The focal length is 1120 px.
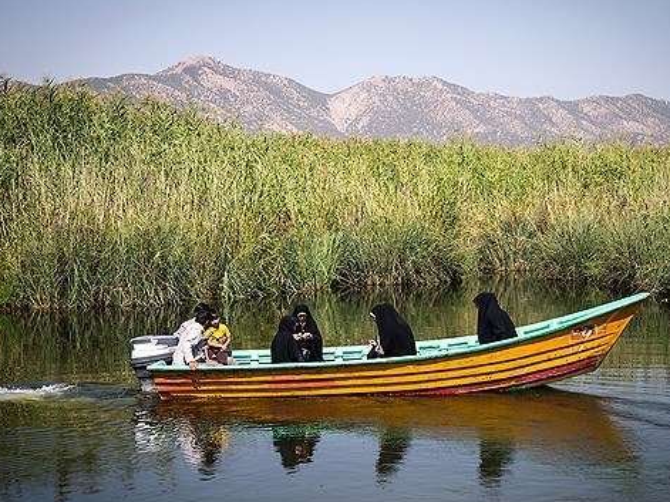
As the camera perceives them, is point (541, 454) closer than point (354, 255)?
Yes

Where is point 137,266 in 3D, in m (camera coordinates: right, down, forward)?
(-3.69, 0.29, 21.10)

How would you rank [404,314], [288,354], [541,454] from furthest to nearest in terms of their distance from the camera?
1. [404,314]
2. [288,354]
3. [541,454]

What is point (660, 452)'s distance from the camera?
10.4 m

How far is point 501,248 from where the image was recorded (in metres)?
26.3

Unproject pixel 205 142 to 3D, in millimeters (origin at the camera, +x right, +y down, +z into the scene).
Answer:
(-2854, -2384, 24945)

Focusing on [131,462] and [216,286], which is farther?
[216,286]

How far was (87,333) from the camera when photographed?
61.0ft

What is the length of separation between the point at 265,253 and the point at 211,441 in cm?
1152

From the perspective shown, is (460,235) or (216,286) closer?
(216,286)

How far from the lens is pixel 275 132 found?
30425 mm

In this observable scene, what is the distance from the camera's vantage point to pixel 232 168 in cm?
2404

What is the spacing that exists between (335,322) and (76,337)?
4383 mm

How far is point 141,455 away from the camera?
1085cm

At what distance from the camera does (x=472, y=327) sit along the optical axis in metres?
18.4

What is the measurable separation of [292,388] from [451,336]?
5293 millimetres

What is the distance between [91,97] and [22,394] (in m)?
12.7

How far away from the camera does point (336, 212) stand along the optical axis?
24.3 metres

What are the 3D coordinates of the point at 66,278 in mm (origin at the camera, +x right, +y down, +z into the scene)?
(-5007, 505, 21099)

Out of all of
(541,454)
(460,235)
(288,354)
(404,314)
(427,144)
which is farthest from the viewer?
(427,144)

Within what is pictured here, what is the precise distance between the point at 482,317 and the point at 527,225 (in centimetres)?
1322

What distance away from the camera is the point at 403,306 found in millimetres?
21598

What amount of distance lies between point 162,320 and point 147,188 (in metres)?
3.98
